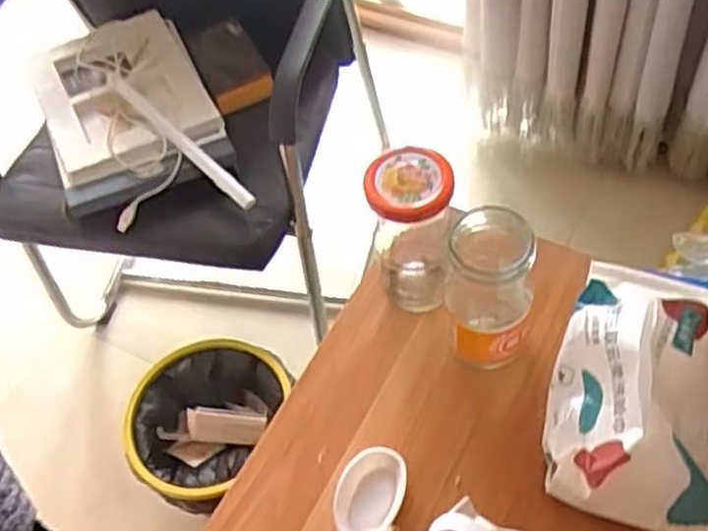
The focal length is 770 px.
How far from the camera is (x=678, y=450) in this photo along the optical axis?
0.451 m

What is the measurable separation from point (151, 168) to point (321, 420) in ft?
2.189

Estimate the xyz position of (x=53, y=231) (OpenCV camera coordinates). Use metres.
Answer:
(-0.417, -0.046, 1.127)

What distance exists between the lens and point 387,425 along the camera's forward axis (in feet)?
1.750

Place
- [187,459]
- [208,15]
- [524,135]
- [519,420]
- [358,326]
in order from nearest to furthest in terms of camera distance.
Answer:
[519,420]
[358,326]
[187,459]
[208,15]
[524,135]

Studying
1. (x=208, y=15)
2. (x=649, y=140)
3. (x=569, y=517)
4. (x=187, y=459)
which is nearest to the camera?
(x=569, y=517)

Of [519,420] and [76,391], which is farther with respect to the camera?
[76,391]

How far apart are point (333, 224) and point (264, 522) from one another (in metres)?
1.236

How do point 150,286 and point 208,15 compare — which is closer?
point 208,15

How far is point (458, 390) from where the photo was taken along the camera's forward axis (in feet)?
1.828

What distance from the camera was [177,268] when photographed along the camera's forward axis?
157.7 cm

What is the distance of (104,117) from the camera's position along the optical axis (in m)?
1.162

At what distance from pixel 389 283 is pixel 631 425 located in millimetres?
212

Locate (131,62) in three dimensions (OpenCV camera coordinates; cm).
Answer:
(-33.8, -30.9, 123.9)

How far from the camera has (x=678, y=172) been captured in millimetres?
1571

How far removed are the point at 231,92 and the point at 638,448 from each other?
3.111 ft

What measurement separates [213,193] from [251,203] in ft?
0.181

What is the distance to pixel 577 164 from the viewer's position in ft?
5.365

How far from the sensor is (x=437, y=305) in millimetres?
590

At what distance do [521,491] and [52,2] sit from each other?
3.797ft

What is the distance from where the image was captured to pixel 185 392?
3.731ft

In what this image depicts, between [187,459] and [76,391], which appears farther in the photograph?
[76,391]

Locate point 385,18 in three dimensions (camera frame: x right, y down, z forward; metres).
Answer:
(0.078, -0.577, 1.849)
